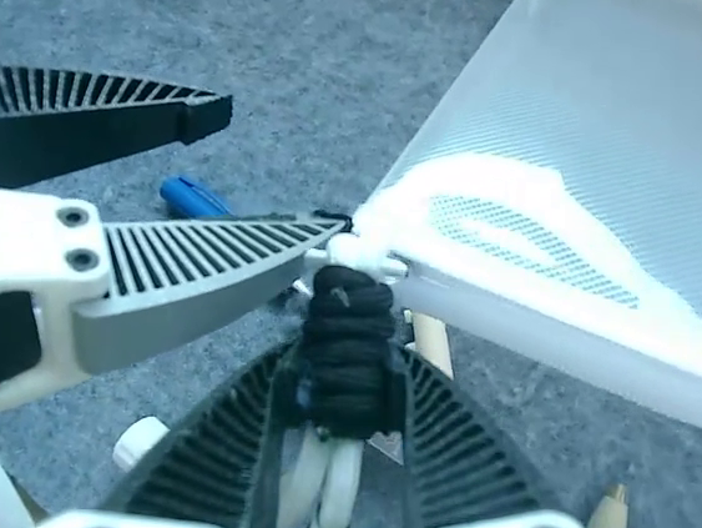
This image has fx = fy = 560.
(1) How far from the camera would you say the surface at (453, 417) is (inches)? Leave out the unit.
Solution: 3.9
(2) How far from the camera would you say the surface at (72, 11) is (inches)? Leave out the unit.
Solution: 13.3
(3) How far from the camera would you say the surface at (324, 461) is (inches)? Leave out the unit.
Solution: 4.5
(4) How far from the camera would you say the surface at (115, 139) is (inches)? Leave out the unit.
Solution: 5.8
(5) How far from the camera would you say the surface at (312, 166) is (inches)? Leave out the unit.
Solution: 10.3
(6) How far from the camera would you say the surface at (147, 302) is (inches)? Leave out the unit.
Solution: 4.0
